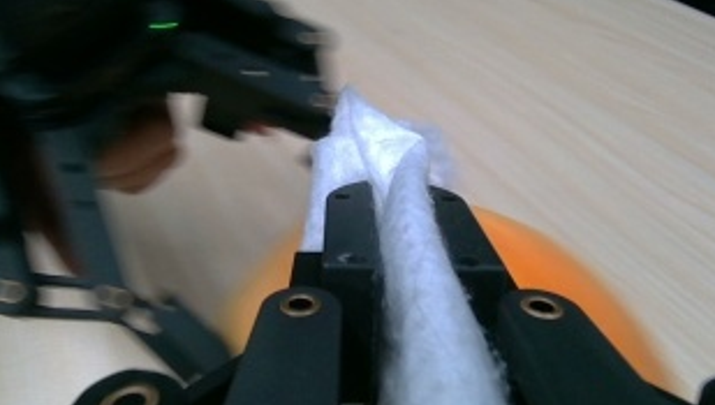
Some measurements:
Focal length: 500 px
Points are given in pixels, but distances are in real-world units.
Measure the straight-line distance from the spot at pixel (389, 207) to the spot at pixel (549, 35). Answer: Roughly 38.1 centimeters.
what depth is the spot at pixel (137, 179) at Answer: 18.9 centimeters or so.
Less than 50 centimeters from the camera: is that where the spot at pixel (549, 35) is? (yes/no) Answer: Yes
